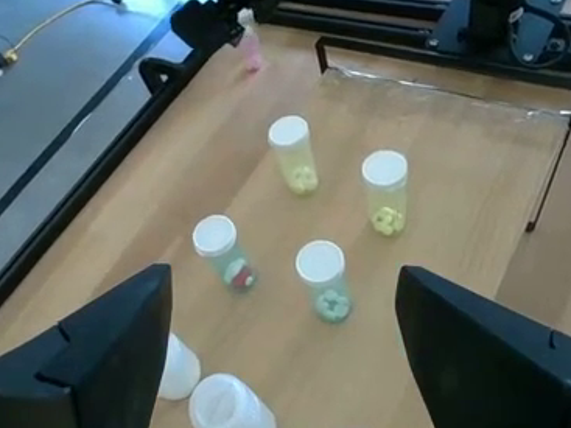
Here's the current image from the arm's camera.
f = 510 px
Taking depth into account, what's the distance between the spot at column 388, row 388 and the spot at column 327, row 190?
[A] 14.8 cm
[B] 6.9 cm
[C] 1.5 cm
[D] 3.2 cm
[A]
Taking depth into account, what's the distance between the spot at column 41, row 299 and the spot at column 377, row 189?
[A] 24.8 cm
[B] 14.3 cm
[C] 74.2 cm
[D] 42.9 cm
[D]
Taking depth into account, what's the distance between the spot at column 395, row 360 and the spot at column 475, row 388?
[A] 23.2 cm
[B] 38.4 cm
[A]
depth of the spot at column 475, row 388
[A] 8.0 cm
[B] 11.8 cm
[A]
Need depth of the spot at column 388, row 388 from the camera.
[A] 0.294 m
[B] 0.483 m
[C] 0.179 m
[A]
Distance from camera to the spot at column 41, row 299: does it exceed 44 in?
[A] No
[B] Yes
[A]
